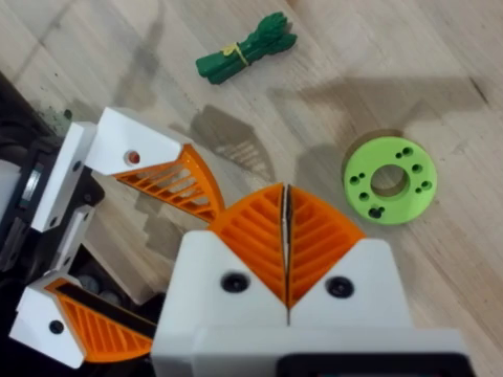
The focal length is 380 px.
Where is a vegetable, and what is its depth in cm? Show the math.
Position in the image: (246, 47)
Edges: (198, 72), (291, 25)
Apparent size = √((291 - 198)² + (72 - 25)²) = 104 px
Real size ≈ 10.0 cm
Depth = focal length × real size / apparent size = 380 × 10.0 / 104 = 36.5 cm
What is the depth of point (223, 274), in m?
0.12
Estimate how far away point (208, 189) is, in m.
0.25
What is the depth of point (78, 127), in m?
0.23
